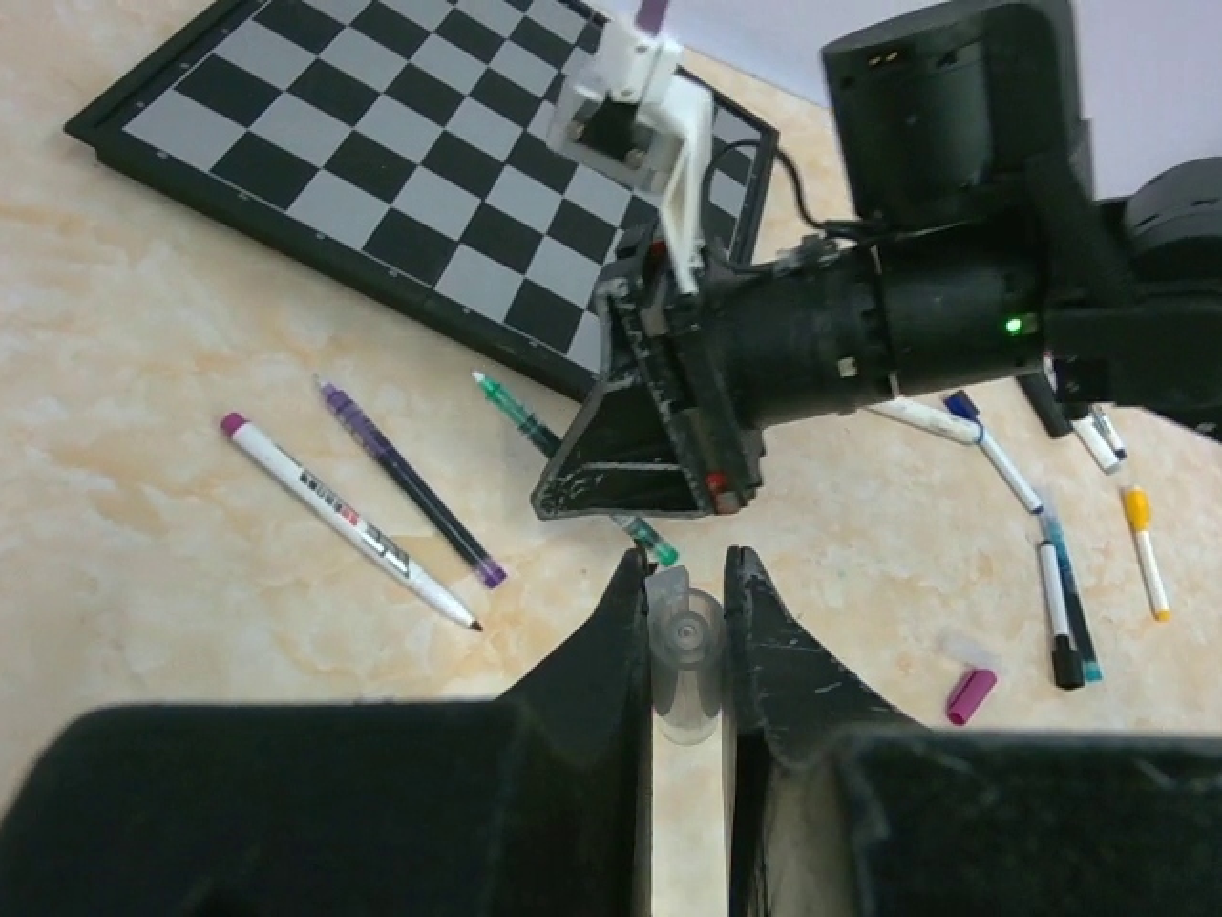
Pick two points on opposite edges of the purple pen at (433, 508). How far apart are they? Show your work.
Physical size ~ 12.4 cm
Opposite edges: (316, 376), (499, 582)
Size in pixels = sqrt((499 - 316)**2 + (582 - 376)**2) = 276 px
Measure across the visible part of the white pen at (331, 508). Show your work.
Physical size ~ 13.4 cm
Opposite edges: (224, 417), (478, 632)
Size in pixels = sqrt((478 - 224)**2 + (632 - 417)**2) = 333 px
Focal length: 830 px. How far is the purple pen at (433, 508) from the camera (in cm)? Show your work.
Distance = focal length * physical size / size in pixels = 830 * 12.4 / 276 = 37.3 cm
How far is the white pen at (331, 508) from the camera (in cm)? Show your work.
Distance = focal length * physical size / size in pixels = 830 * 13.4 / 333 = 33.4 cm
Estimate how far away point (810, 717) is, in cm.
7.6
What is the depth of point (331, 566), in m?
0.33
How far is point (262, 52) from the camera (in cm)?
41.4
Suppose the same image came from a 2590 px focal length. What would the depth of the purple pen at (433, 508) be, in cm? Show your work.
Distance = focal length * physical size / size in pixels = 2590 * 12.4 / 276 = 116.4 cm
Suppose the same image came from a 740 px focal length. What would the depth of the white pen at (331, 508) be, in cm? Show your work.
Distance = focal length * physical size / size in pixels = 740 * 13.4 / 333 = 29.8 cm
